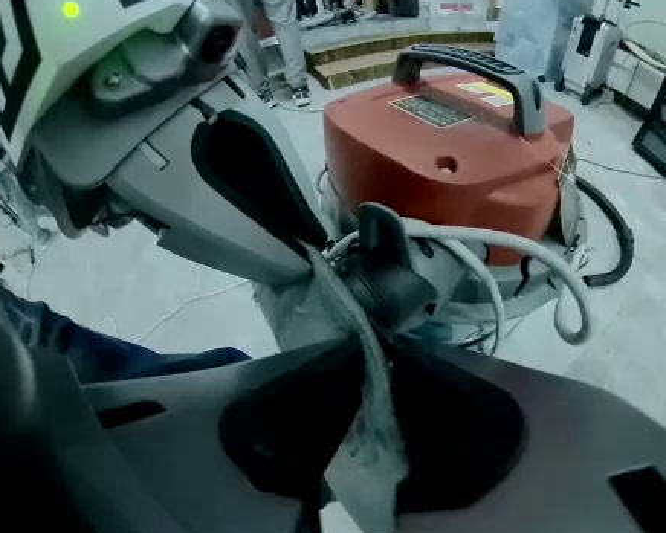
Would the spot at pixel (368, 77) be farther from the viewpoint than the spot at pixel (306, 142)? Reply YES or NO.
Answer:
YES
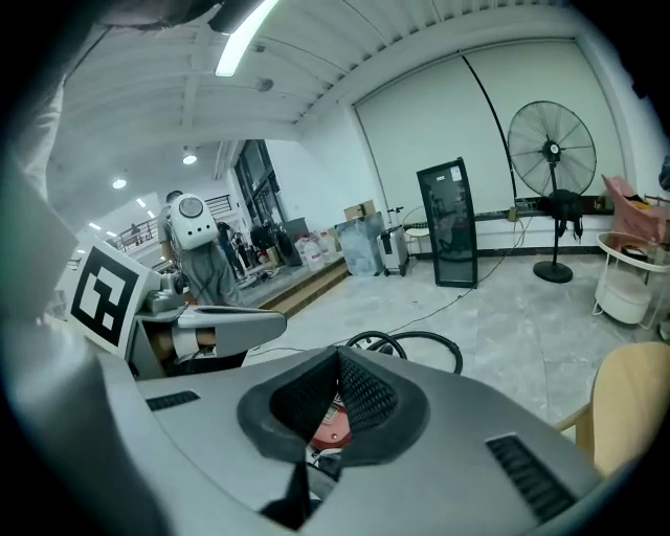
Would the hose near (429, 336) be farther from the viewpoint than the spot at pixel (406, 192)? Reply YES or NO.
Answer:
NO
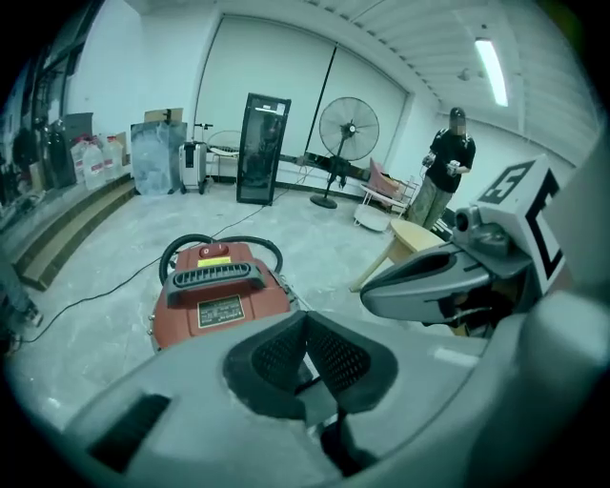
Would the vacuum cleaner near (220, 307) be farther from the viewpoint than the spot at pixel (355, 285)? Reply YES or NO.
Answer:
NO
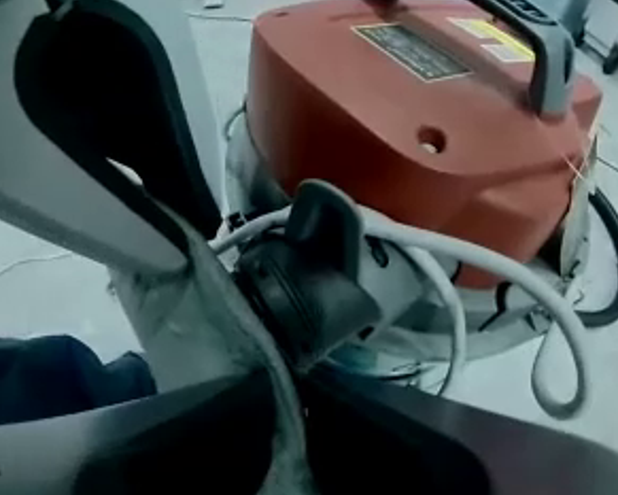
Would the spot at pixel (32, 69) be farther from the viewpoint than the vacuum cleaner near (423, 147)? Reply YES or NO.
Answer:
NO
